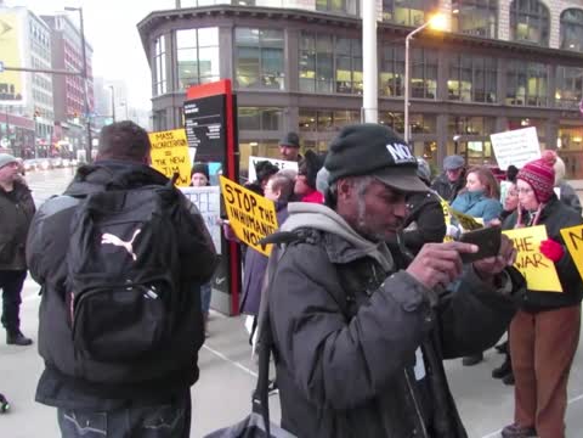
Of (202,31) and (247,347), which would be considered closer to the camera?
(247,347)

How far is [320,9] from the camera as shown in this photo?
32.3 meters

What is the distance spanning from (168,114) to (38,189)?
884 centimetres

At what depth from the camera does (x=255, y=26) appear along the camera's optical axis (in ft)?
102

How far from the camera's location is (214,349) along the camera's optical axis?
6146 mm

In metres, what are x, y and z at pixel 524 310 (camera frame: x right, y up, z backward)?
(1.61, -0.63, -3.70)

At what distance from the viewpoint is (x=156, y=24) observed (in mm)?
33403

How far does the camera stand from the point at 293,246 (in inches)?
62.2

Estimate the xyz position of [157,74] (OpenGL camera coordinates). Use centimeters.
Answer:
(-833, 897, -3480)

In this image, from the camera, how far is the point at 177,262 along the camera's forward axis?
8.24 ft

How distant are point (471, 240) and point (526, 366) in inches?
109

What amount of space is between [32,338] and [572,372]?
5.94m

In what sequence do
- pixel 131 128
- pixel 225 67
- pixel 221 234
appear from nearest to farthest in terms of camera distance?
pixel 131 128
pixel 221 234
pixel 225 67

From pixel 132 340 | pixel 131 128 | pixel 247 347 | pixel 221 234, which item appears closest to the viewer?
pixel 132 340

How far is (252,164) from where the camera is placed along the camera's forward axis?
28.8 feet

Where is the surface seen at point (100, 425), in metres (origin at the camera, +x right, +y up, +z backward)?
(-0.83, -0.90, -2.44)

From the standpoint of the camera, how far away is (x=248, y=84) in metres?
31.3

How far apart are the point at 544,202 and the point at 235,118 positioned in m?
4.51

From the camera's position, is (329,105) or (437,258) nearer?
(437,258)

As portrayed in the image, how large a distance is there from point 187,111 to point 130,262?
6023 mm

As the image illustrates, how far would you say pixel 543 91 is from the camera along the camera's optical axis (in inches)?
1590

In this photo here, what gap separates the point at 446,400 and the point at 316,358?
20.7 inches

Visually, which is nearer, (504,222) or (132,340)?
(132,340)
